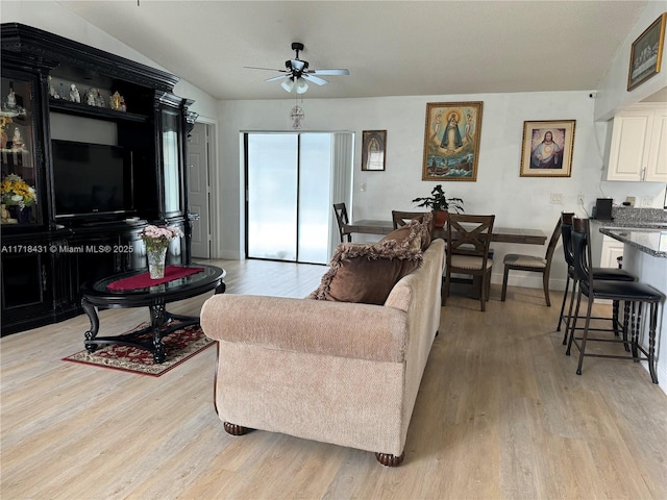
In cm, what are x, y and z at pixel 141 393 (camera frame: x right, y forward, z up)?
(-113, 268, -84)

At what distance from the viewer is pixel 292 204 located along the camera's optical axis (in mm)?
6883

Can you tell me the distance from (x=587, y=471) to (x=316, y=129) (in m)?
5.32

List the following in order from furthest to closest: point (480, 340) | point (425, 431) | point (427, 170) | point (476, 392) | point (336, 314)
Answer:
1. point (427, 170)
2. point (480, 340)
3. point (476, 392)
4. point (425, 431)
5. point (336, 314)

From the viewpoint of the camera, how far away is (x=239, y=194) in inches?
272

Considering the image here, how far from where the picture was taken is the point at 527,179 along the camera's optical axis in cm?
559

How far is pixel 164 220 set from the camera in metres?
5.07

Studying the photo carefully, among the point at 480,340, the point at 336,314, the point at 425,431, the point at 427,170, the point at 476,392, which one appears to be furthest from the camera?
the point at 427,170

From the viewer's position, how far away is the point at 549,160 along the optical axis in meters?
5.48

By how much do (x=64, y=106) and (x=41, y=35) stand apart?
71 cm

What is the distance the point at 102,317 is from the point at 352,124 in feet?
12.9

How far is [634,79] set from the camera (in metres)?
3.85

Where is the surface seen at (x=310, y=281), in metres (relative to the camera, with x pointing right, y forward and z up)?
(-0.29, 5.70, -0.40)

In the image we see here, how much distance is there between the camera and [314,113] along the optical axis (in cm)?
637

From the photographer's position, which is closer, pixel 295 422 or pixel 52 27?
pixel 295 422

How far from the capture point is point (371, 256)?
7.50 ft

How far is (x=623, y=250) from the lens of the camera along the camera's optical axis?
4.40 metres

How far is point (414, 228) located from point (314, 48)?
2844mm

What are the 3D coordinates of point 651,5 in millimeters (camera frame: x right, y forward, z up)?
(2425, 3465, 1862)

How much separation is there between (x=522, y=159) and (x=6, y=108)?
5269mm

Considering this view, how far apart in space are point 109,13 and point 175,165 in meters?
1.66

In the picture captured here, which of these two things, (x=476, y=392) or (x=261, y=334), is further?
(x=476, y=392)

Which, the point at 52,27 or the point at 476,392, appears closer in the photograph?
the point at 476,392
